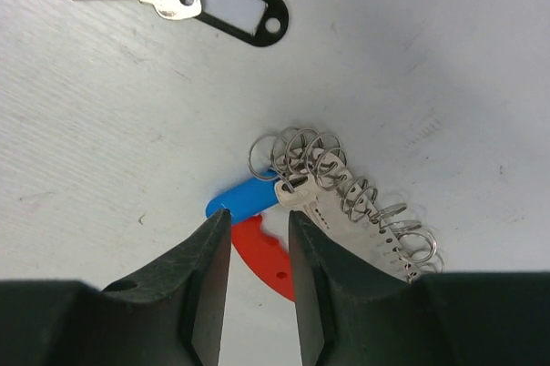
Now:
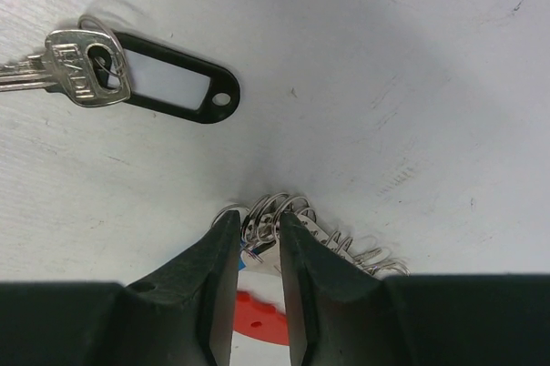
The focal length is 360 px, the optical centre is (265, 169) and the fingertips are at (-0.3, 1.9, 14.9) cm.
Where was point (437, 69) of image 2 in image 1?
[464, 17]
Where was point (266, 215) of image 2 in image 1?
[297, 150]
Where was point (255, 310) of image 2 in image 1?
[282, 259]
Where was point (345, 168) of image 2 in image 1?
[375, 110]
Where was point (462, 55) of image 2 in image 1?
[487, 5]
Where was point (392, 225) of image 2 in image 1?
[418, 184]
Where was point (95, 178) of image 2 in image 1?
[162, 91]
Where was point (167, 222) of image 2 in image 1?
[213, 145]
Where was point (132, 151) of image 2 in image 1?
[194, 69]
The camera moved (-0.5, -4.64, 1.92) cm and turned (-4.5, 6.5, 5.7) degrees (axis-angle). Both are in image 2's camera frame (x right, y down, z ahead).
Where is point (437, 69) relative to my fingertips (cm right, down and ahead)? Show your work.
In image 1: (464, 17)
Lens distortion: small
With the camera's turn undone = (464, 17) rotated by (4.5, -6.5, -5.7) degrees = (403, -25)
Parallax in y = -25 - 69 = -94 px
Pixels from centre = -25 - 169 = -194 px
Depth = (focal length × move down - pixels from centre × move ahead) / parallax = (360 × (-4.64) - (-194) × 1.92) / (-94) = (-1670.4 - (-372.48)) / (-94) = -1297.92 / (-94) = 13.8 cm
Right of the camera = (x - centre x) × depth / focal length = (437 - 265) × 13.8 / 360 = 6.6 cm
Down from the camera = (y - centre y) × depth / focal length = (69 - 169) × 13.8 / 360 = -3.8 cm
From the fingertips = (right, down, depth) - fingertips = (6.6, -3.8, 13.8) - (-0.3, 1.9, 14.9) = (6.9, -5.7, -1.1) cm
Between the fingers? no
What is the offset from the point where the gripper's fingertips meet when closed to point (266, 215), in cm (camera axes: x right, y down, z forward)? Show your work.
In image 1: (297, 150)
Lens distortion: small
With the camera's turn undone = (297, 150) rotated by (4.5, -6.5, -5.7) degrees = (253, 121)
Parallax in y = 121 - 215 = -94 px
Pixels from centre = 121 - 169 = -48 px
Depth = (focal length × move down - pixels from centre × move ahead) / parallax = (360 × (-4.64) - (-48) × 1.92) / (-94) = (-1670.4 - (-92.16)) / (-94) = -1578.24 / (-94) = 16.8 cm
Right of the camera = (x - centre x) × depth / focal length = (266 - 265) × 16.8 / 360 = 0.0 cm
Down from the camera = (y - centre y) × depth / focal length = (215 - 169) × 16.8 / 360 = 2.1 cm
From the fingertips = (right, down, depth) - fingertips = (0.0, 2.1, 16.8) - (-0.3, 1.9, 14.9) = (0.3, 0.2, 1.9) cm
Between the fingers? maybe
